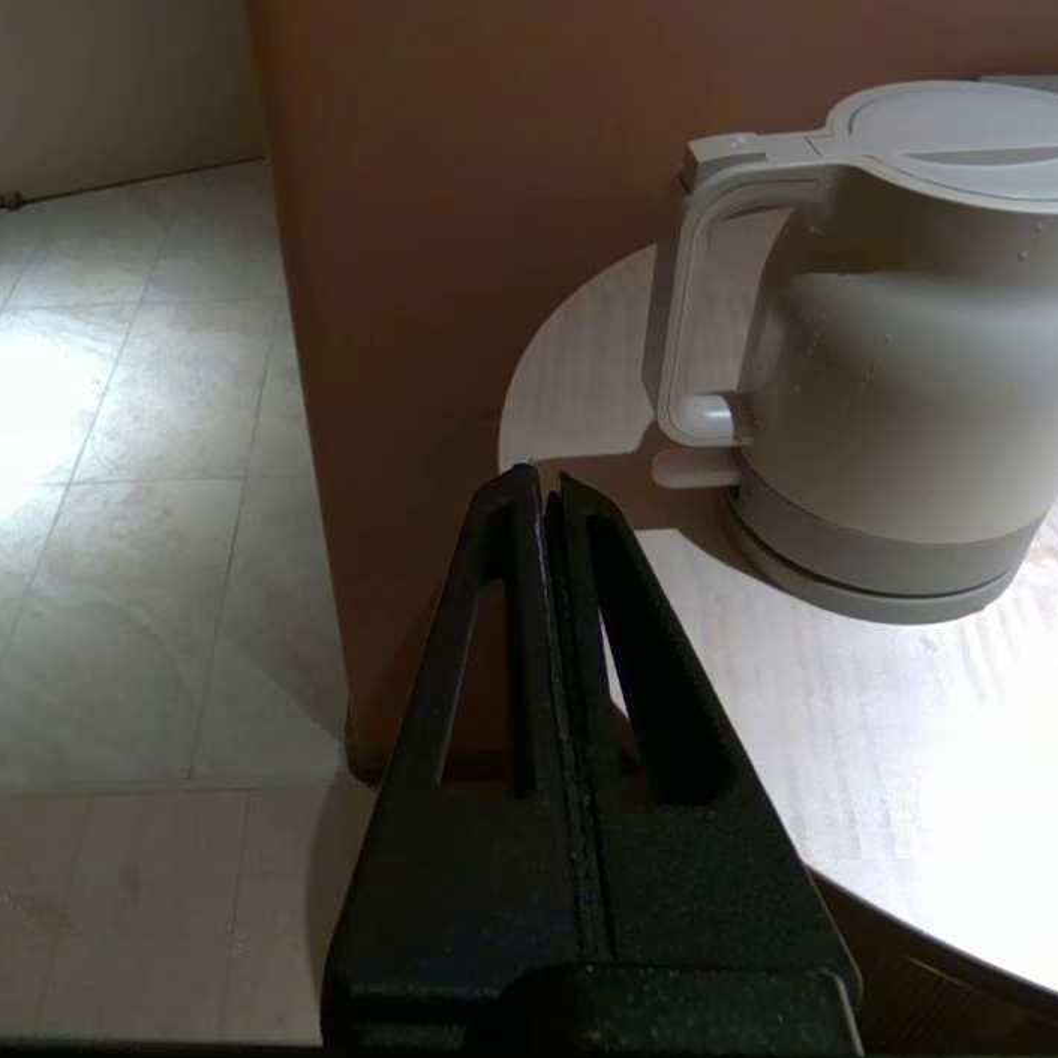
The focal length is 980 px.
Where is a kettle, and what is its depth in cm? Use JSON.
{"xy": [943, 322], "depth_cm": 33.5}
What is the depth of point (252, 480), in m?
1.571
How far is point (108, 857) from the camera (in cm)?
111.9
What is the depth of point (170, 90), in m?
2.232
